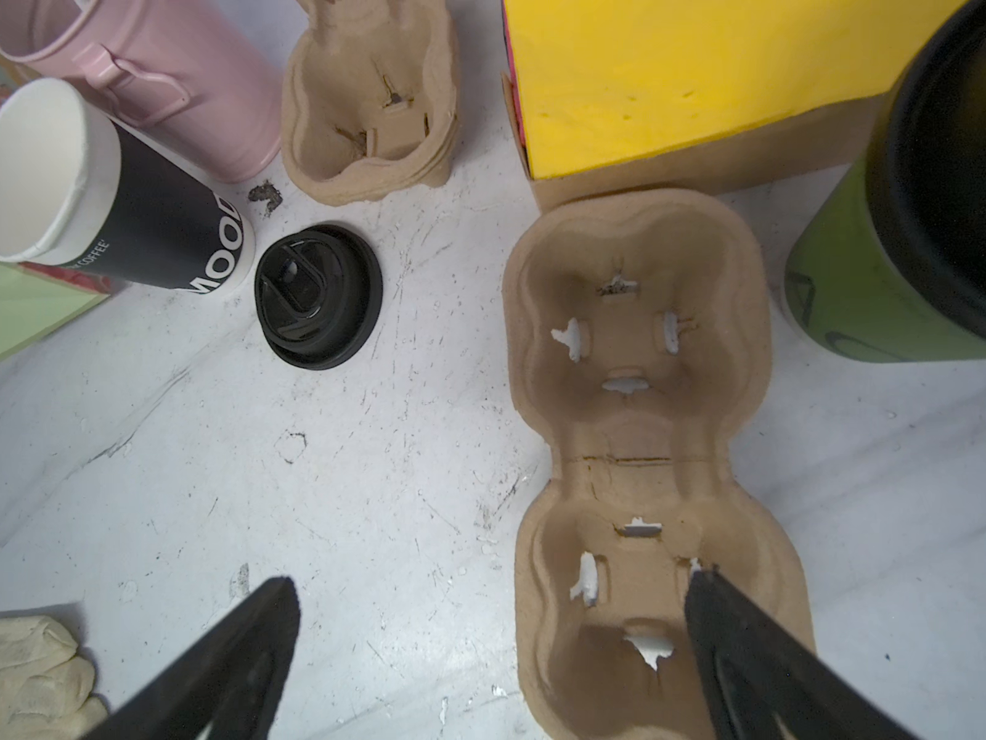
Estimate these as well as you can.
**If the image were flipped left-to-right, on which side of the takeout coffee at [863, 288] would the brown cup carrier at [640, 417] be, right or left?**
right

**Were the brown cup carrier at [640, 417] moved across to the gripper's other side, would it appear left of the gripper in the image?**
yes

